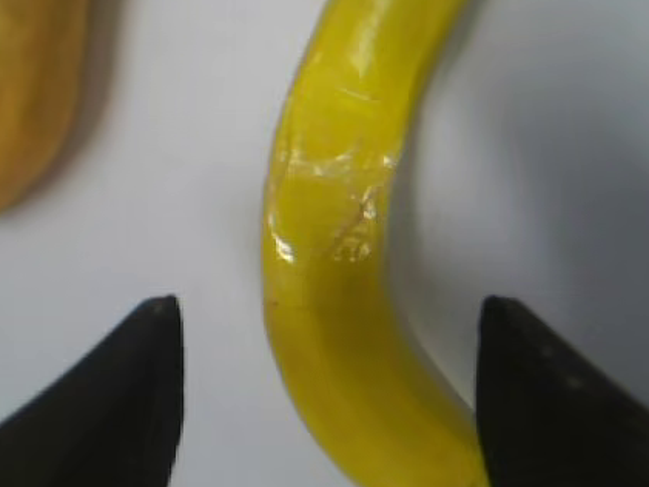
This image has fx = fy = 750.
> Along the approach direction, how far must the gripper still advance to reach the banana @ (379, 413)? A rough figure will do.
2in.
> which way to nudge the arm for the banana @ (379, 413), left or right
Right.
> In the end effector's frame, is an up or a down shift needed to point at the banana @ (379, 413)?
Down.
